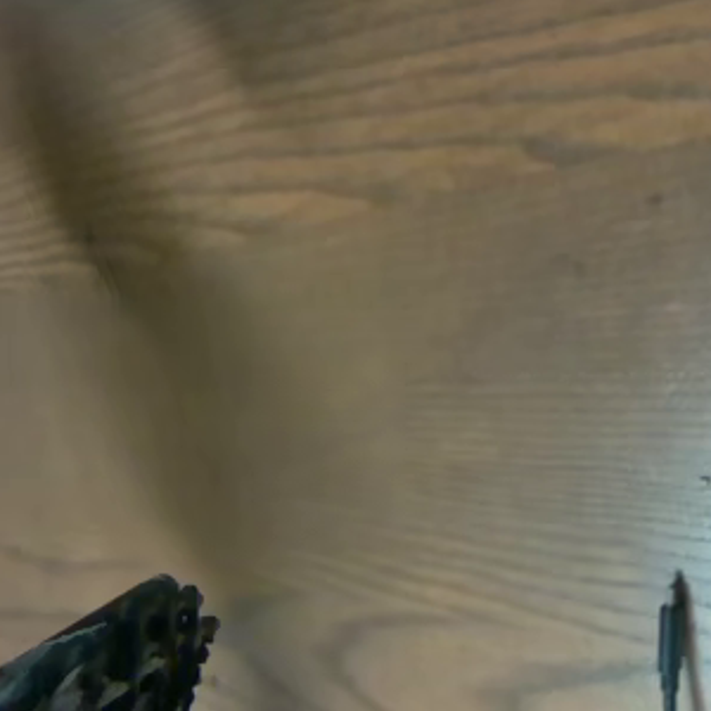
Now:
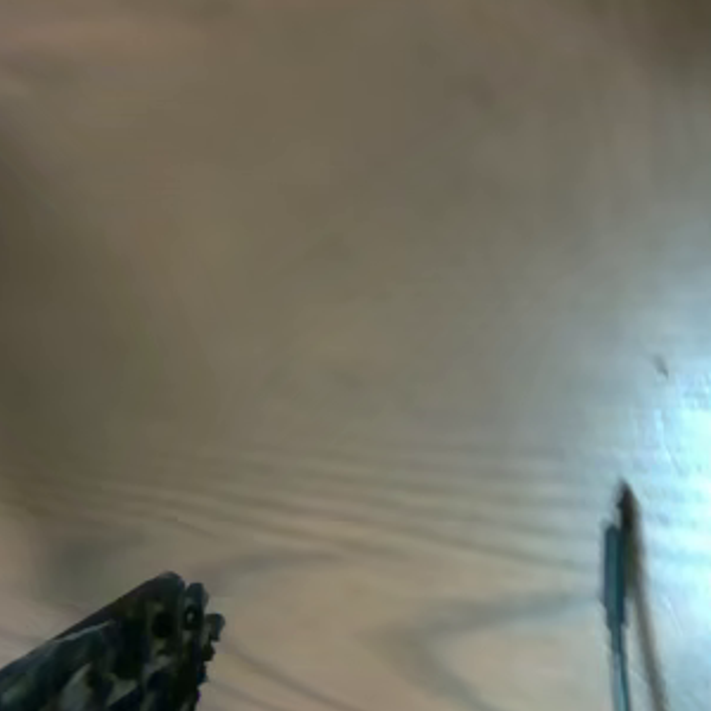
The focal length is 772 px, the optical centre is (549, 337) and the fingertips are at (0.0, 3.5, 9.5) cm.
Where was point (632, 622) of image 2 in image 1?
[683, 691]
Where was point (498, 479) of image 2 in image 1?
[579, 563]
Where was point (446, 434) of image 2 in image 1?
[540, 524]
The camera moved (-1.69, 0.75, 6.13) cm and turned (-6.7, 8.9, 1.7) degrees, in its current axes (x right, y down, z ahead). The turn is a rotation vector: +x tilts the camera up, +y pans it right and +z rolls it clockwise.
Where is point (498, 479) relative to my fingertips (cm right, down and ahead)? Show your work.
In image 1: (579, 563)
Lens distortion: small
Corrected for the turn = (579, 563) rotated by (6.7, -8.9, -1.7) degrees = (465, 469)
Disparity in x = 465 - 498 = -33 px
Pixels from centre = 465 - 549 = -84 px
Depth = (focal length · move right - pixels from centre · move ahead) / disparity = (772 · (-1.69) - (-84) · 6.13) / (-33) = (-1304.68 - (-514.92)) / (-33) = -789.76 / (-33) = 23.9 cm
Right of the camera = (x - centre x) · depth / focal length = (498 - 549) · 23.9 / 772 = -1.6 cm
Down from the camera = (y - centre y) · depth / focal length = (479 - 337) · 23.9 / 772 = 4.4 cm
From the fingertips = (right, down, depth) - fingertips = (-1.6, 4.4, 23.9) - (0.0, 3.5, 9.5) = (-1.6, 0.9, 14.4) cm
Between the fingers? no
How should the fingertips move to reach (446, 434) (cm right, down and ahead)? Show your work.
In image 1: (540, 524)
Lens distortion: small
Corrected for the turn = (540, 524) rotated by (6.7, -8.9, -1.7) degrees = (424, 434)
Disparity in x = 424 - 446 = -22 px
Pixels from centre = 424 - 549 = -125 px
Depth = (focal length · move right - pixels from centre · move ahead) / disparity = (772 · (-1.69) - (-125) · 6.13) / (-22) = (-1304.68 - (-766.25)) / (-22) = -538.43 / (-22) = 24.5 cm
Right of the camera = (x - centre x) · depth / focal length = (446 - 549) · 24.5 / 772 = -3.3 cm
Down from the camera = (y - centre y) · depth / focal length = (434 - 337) · 24.5 / 772 = 3.1 cm
From the fingertips = (right, down, depth) - fingertips = (-3.3, 3.1, 24.5) - (0.0, 3.5, 9.5) = (-3.3, -0.4, 15.0) cm
Between the fingers? no
